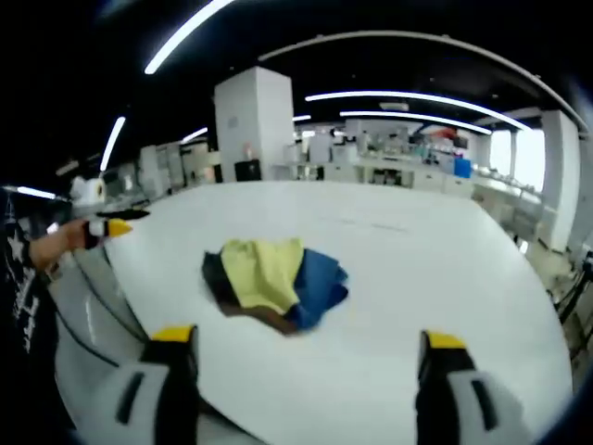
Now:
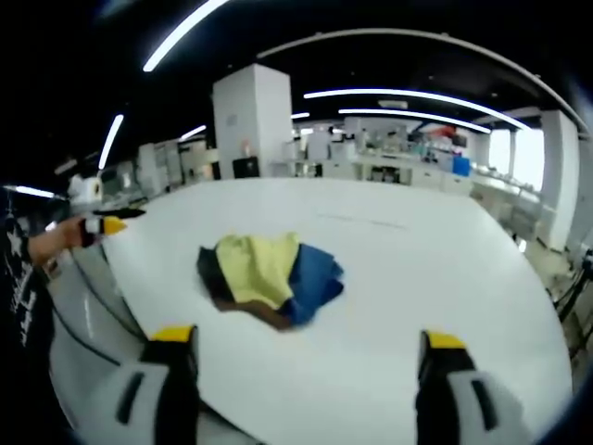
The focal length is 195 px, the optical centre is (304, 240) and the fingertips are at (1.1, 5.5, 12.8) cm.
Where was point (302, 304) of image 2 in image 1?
[308, 309]
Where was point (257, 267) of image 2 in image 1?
[262, 272]
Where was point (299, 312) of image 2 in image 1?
[305, 317]
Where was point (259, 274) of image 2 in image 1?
[265, 279]
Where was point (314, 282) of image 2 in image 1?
[319, 287]
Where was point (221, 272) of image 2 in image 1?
[227, 277]
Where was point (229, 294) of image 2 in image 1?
[234, 299]
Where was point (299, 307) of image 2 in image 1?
[305, 312]
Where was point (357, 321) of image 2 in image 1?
[361, 325]
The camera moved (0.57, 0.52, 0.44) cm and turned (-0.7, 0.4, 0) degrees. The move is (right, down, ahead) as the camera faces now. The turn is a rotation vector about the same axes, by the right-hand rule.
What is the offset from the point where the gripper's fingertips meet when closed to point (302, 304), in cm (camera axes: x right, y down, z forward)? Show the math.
In image 1: (308, 309)
Lens distortion: small
Without the rotation = (308, 309) rotated by (0.7, -0.4, 0) degrees = (307, 306)
Shift in x = 307 - 302 = 5 px, too small to triangulate
Depth ≈ 27.6 cm
Right of the camera ≈ -0.3 cm
Down from the camera ≈ 9.3 cm
From the fingertips = (right, down, depth) - fingertips = (-0.3, 9.3, 27.6) - (1.1, 5.5, 12.8) = (-1.4, 3.8, 14.8) cm
Is that point where the fingertips would close? no
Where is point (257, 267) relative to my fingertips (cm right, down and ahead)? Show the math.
In image 1: (262, 272)
Lens distortion: small
Without the rotation = (262, 272) rotated by (0.7, -0.4, 0) degrees = (261, 270)
Shift in x = 261 - 257 = 4 px, too small to triangulate
Depth ≈ 32.8 cm
Right of the camera ≈ -8.2 cm
Down from the camera ≈ 4.6 cm
From the fingertips = (right, down, depth) - fingertips = (-8.2, 4.6, 32.8) - (1.1, 5.5, 12.8) = (-9.3, -0.9, 20.0) cm
Is that point where the fingertips would close? no
